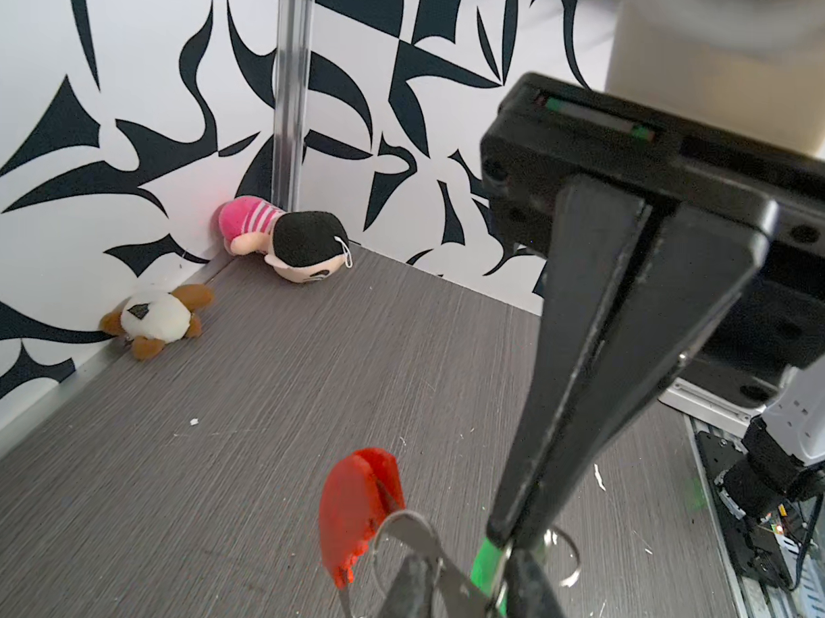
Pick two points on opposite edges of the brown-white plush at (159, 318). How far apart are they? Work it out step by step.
Real span: about 5.9 cm
Edges: (148, 292), (170, 342)
Span in pixels = sqrt((170 - 148)^2 + (342 - 292)^2) = 55 px
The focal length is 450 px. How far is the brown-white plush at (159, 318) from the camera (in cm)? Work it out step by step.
Distance = focal length * real span / span in pixels = 450 * 5.9 / 55 = 48.3 cm
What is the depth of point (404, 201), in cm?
79.2
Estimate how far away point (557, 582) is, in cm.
44.7
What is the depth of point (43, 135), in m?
0.38
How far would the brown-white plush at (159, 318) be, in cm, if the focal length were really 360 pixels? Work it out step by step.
Distance = focal length * real span / span in pixels = 360 * 5.9 / 55 = 38.6 cm
